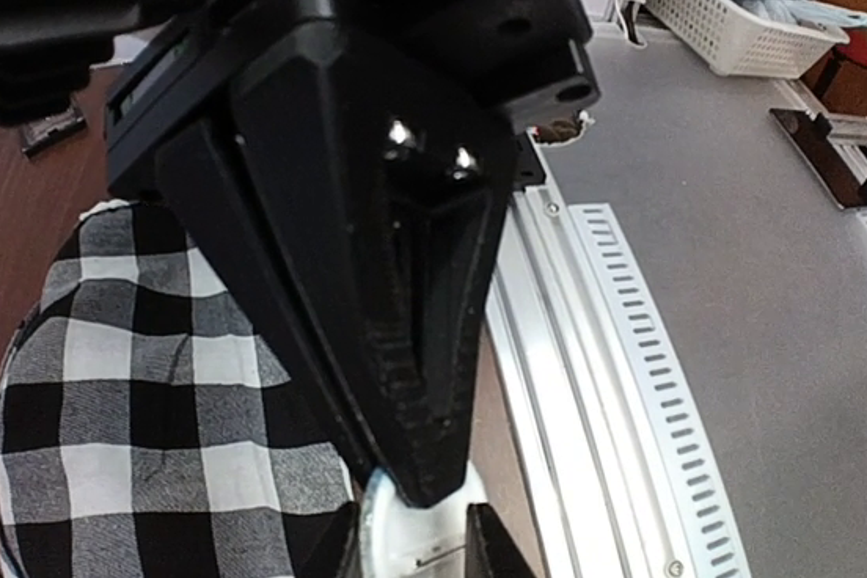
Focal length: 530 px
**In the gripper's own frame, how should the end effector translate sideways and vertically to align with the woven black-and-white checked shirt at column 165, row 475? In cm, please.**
12.8cm left; 11.5cm down.

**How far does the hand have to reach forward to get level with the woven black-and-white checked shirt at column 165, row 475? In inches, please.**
Roughly 4.1in.

